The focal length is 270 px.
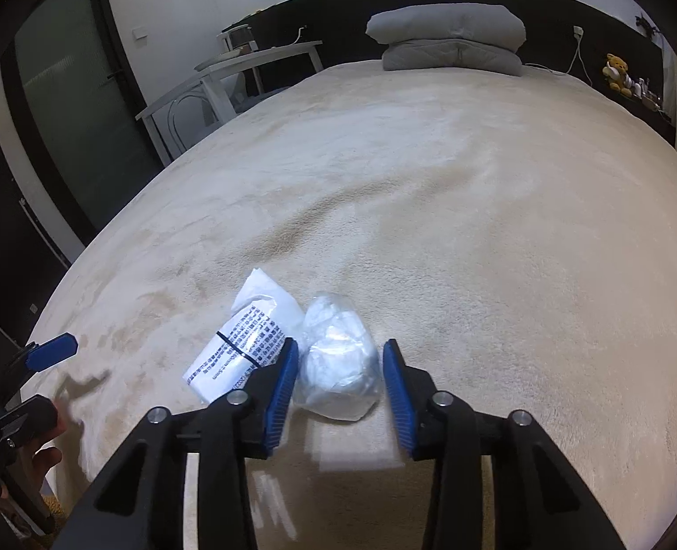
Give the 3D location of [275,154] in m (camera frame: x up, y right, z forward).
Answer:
(0.176, -0.091, 0.362)

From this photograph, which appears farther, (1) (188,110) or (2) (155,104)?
(1) (188,110)

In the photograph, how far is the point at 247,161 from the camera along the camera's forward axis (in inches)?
14.67

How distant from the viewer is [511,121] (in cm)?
30.0

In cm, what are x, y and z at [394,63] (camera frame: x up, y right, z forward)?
(91.8, 23.9, 89.3)

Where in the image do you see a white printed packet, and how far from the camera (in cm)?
(244, 342), 12.3 cm

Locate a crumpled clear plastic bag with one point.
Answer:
[336, 369]

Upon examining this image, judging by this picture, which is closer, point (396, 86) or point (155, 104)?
point (396, 86)

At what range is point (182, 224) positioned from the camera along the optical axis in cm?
28.4

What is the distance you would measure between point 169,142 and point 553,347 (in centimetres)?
154.8

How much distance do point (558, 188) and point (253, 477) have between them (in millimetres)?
315

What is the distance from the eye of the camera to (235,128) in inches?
23.28

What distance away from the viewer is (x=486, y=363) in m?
0.114

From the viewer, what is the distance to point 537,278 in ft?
0.434

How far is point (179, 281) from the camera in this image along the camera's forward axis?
21.1 cm

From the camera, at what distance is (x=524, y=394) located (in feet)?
0.321

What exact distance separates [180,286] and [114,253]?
226mm

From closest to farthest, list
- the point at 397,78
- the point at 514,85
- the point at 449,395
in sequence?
the point at 449,395 < the point at 514,85 < the point at 397,78

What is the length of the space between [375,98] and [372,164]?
0.370 metres
